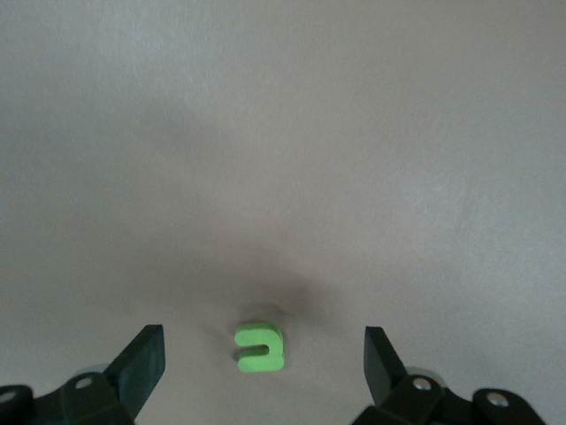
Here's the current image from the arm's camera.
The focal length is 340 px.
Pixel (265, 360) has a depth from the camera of 17.4 cm.
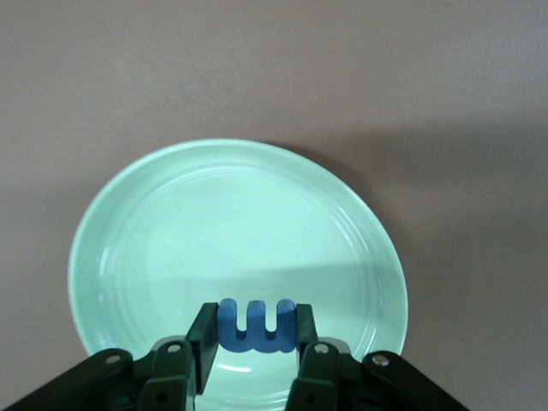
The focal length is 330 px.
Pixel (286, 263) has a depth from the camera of 20.4 cm.
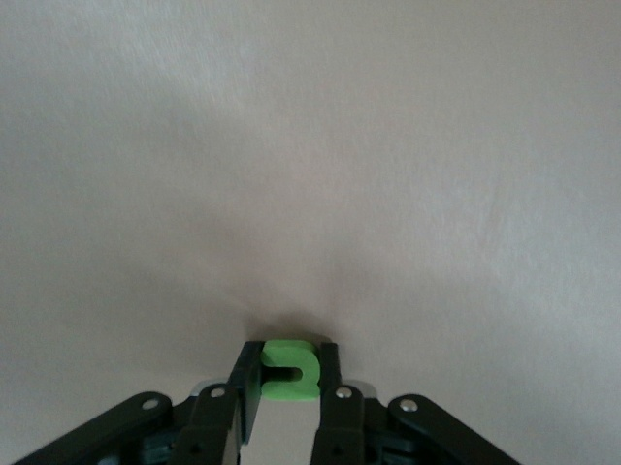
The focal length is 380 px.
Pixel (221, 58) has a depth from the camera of 14.0 cm.
